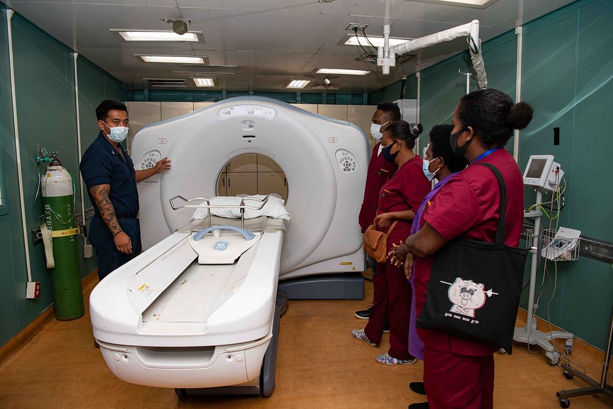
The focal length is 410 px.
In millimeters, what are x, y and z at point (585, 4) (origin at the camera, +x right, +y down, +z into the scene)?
(1652, -1185, 2408)

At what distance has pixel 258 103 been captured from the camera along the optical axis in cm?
295

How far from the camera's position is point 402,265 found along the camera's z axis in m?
2.23

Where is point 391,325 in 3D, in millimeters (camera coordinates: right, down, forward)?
(481, 685, 2303)

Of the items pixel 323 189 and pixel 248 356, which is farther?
pixel 323 189

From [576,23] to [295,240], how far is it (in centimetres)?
231

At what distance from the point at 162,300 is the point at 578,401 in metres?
2.08

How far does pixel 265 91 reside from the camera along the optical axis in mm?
6250

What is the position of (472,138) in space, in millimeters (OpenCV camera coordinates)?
(561, -223, 1368)

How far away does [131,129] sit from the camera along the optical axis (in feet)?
16.7

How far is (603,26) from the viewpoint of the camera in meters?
2.29

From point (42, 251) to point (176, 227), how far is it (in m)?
0.96

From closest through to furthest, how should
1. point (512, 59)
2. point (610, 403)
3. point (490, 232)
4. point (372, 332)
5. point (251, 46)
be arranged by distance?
point (490, 232) < point (610, 403) < point (372, 332) < point (512, 59) < point (251, 46)

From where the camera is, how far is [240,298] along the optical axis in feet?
4.53

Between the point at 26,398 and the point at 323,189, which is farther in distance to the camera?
the point at 323,189

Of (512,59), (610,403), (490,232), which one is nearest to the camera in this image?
(490,232)

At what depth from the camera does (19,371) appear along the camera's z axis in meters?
2.30

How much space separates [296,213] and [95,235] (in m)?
1.38

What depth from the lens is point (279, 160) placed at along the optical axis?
308cm

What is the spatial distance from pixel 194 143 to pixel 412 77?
3.05m

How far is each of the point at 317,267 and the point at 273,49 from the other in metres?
2.06

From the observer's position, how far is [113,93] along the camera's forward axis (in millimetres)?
5004

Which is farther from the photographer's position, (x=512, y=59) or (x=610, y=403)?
(x=512, y=59)
